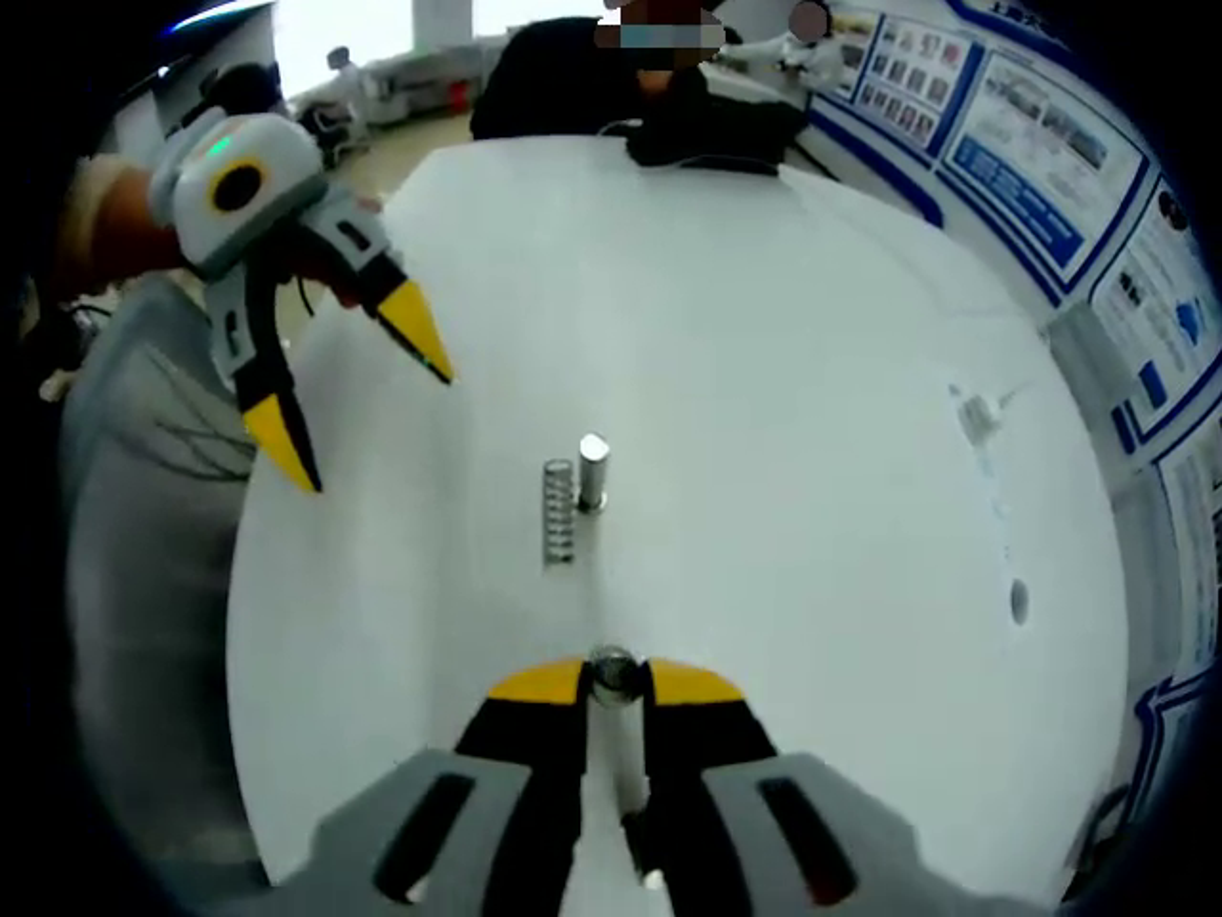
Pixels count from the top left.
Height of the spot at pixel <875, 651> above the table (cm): 0
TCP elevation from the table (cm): 6
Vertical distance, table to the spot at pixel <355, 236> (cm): 11
